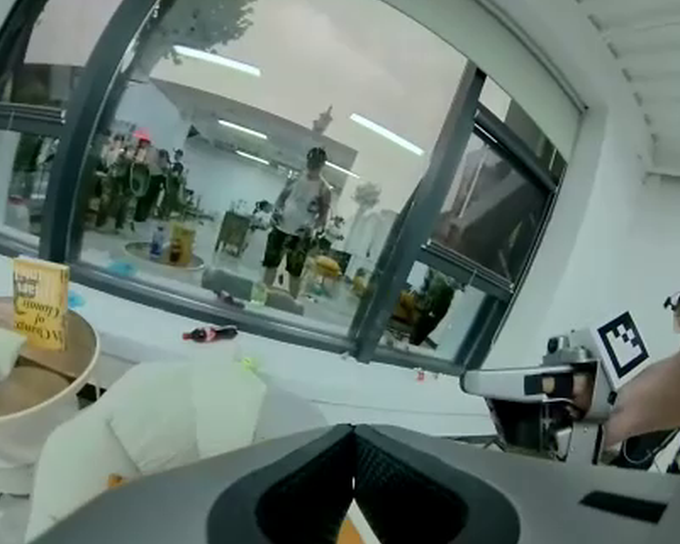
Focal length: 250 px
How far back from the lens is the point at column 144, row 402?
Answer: 0.50 m
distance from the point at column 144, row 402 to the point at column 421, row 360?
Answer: 1.43 m
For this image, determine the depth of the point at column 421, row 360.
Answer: 1.49 m
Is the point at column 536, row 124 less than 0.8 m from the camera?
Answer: no
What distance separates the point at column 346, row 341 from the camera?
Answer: 1.34 m
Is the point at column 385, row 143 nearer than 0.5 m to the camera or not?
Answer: no
